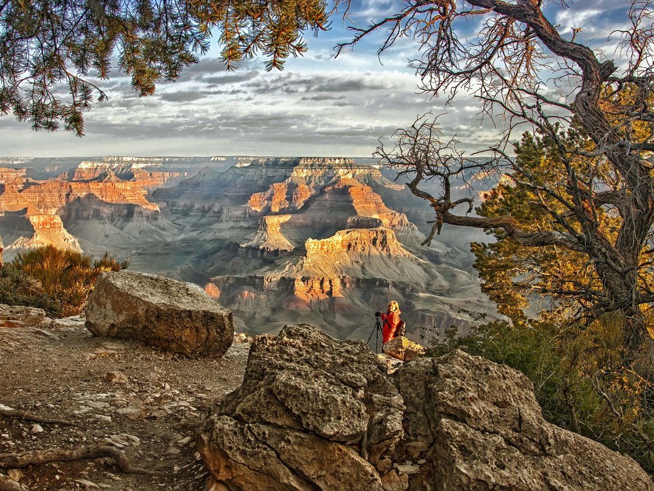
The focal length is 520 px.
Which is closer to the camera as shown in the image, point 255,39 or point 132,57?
point 255,39

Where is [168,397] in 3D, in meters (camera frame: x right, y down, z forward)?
(-1.78, 1.71, 5.86)

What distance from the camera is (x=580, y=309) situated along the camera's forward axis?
6.11 m

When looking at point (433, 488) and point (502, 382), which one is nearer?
point (433, 488)

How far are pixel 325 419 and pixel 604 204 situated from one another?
15.8 feet

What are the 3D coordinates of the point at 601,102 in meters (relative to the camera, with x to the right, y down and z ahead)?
(3.15, -1.65, 6.01)

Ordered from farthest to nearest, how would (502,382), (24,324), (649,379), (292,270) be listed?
1. (292,270)
2. (24,324)
3. (649,379)
4. (502,382)

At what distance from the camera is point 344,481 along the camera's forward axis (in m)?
3.14

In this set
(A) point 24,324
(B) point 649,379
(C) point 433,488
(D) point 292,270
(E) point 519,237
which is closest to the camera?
(C) point 433,488

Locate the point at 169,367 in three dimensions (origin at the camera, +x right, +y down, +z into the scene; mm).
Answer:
(-2167, 1673, 7163)

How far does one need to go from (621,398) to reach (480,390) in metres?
1.76

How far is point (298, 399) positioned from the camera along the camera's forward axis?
11.0 ft

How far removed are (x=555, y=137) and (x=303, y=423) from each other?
13.3 ft

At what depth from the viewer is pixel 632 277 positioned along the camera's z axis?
5560 millimetres

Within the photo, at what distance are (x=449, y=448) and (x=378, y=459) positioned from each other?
1.51 ft

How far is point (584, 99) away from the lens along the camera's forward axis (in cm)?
596

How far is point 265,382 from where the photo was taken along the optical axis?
3.54m

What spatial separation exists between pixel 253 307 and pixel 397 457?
68484 mm

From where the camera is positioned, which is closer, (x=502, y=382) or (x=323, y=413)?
(x=323, y=413)

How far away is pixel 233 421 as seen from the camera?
130 inches

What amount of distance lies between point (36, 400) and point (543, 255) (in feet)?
35.6

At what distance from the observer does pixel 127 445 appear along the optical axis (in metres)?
4.18

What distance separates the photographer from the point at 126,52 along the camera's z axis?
645 centimetres
